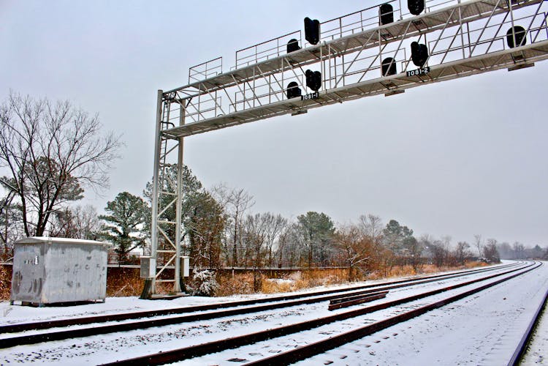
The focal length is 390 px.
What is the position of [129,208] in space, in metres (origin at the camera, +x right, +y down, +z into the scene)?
(-15.51, 2.79, 42.41)

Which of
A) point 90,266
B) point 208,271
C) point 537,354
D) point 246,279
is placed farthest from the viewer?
point 246,279

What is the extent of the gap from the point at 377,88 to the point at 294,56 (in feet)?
11.1

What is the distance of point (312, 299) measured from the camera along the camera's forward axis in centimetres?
1450

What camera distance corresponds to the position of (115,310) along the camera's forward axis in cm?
1212

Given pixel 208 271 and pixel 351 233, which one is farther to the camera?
pixel 351 233

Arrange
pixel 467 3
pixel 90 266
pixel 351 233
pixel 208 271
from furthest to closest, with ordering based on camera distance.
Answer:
pixel 351 233 > pixel 208 271 > pixel 90 266 > pixel 467 3

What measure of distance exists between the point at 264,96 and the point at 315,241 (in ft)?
181

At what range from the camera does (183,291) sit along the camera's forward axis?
17.0 meters

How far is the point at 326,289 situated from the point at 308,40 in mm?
13536

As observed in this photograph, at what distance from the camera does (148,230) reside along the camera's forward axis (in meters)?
39.7

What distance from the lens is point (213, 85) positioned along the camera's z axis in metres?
17.0

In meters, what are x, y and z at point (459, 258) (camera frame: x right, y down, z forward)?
(36.52, 14.85, 77.50)

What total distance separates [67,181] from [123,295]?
8.91 meters

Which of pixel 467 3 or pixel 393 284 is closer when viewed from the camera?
pixel 467 3

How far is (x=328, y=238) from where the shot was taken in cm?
6475

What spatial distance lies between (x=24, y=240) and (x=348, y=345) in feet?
38.3

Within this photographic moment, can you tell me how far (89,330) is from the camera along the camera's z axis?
8141 mm

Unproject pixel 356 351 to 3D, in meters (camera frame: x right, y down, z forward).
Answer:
(1.47, 2.98, 6.98)

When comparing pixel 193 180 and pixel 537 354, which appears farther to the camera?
pixel 193 180

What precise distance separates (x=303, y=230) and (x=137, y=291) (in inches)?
2116

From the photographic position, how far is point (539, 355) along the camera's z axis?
716 centimetres

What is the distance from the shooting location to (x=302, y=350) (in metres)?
6.43
